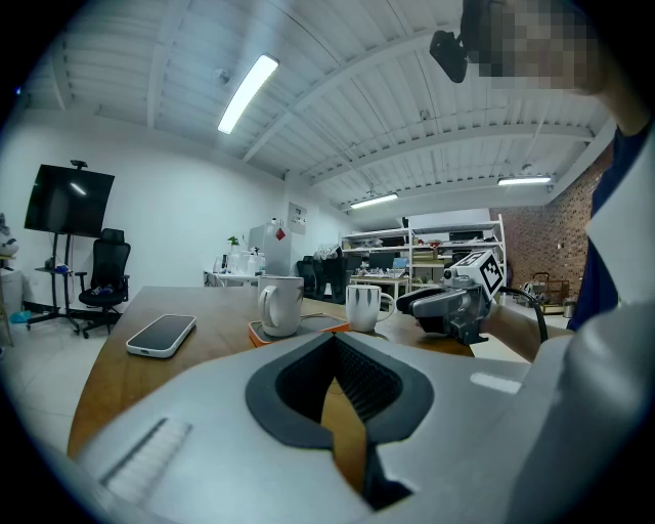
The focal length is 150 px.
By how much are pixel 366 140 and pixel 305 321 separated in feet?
9.226

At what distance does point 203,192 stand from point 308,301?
259.6cm

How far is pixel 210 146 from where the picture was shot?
1914mm

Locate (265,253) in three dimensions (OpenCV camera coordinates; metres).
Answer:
(-0.930, -0.084, 2.167)

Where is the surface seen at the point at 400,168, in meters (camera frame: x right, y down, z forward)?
(1.439, -1.831, 2.698)

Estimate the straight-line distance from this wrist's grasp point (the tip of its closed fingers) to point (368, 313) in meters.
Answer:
0.212

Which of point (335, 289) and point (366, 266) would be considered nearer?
point (335, 289)

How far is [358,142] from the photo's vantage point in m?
2.188

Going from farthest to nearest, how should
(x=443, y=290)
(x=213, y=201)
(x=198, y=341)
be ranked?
(x=213, y=201), (x=443, y=290), (x=198, y=341)

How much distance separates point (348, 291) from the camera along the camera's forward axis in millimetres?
325

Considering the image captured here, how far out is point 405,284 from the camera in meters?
3.091

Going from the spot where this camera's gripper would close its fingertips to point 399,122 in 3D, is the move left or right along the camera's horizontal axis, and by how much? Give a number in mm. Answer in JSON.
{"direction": "right", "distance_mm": 983}

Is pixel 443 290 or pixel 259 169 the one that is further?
pixel 259 169

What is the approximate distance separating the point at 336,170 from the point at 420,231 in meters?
2.557

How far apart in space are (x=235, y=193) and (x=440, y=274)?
17.510ft

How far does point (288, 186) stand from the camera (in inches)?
120.00

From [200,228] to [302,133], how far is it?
7.119ft

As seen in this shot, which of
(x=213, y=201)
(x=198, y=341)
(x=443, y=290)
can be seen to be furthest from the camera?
(x=213, y=201)

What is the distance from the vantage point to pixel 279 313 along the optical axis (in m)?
0.220

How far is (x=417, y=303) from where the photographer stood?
0.723 ft

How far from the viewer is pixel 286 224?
9.834 feet

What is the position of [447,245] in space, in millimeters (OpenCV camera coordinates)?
(2452, -288, 2743)

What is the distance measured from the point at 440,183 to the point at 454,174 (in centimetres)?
43.7

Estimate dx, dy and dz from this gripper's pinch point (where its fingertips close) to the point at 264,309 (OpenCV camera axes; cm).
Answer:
(-9.7, 1.6, 8.8)

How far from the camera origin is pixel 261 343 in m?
0.199

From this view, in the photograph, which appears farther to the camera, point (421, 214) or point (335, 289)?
point (421, 214)

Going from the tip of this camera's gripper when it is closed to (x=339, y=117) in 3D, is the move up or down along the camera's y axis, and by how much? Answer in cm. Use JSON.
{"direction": "up", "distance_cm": 203.8}
